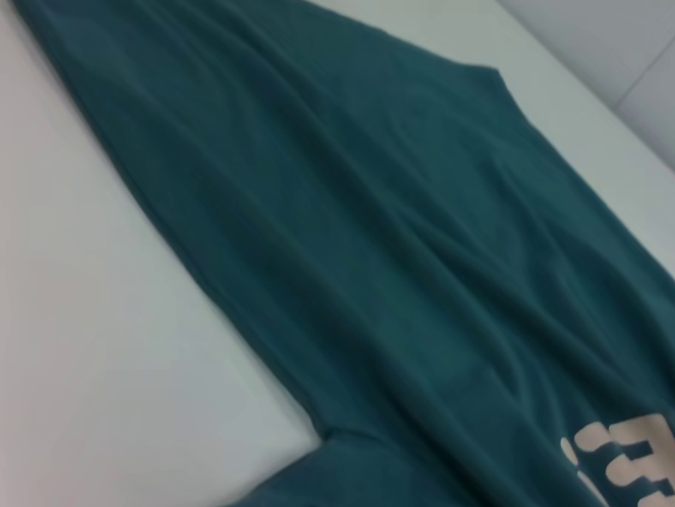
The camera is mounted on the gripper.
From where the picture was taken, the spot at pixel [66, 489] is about 20.2 cm away.
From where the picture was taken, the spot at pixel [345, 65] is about 58.1 cm away.
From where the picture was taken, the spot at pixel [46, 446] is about 20.8 cm away.
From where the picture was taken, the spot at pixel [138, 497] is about 21.1 cm away.
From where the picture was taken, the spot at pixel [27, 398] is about 21.6 cm away.
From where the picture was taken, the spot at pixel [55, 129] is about 32.0 cm away.
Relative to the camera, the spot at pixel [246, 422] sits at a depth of 25.4 cm.
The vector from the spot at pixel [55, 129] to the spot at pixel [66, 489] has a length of 17.5 cm.
